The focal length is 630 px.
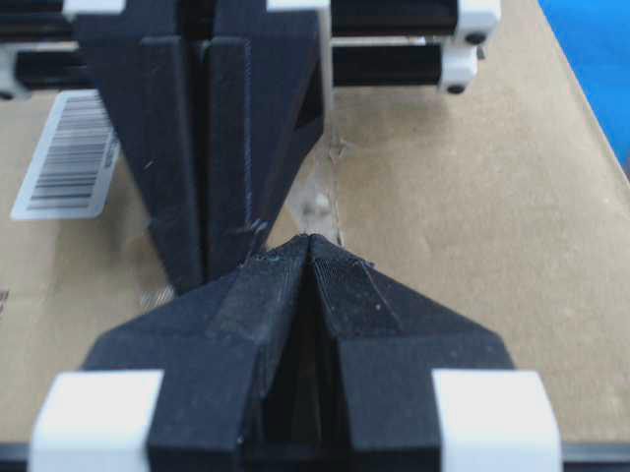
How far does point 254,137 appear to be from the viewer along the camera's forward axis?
0.388ft

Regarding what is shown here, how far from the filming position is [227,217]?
4.67 inches

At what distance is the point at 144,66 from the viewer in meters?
0.119

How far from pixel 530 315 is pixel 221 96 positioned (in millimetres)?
78

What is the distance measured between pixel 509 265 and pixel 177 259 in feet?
0.238

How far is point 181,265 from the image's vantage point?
4.70 inches

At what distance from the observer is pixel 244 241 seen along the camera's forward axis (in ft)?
0.391

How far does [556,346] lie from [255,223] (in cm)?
6.6

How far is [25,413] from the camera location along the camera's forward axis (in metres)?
0.133

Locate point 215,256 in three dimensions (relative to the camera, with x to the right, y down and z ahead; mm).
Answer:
(-17, 5, 119)

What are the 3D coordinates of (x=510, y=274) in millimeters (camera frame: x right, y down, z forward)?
(46, 9, 138)

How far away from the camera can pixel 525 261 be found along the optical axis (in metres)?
0.140

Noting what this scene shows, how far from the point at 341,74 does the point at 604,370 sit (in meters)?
0.094

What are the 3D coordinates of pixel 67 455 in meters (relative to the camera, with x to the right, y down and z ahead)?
(-0.023, 0.022, 0.061)

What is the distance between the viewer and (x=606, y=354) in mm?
126

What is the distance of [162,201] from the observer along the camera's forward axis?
0.391ft

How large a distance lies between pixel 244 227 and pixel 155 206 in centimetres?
1.8
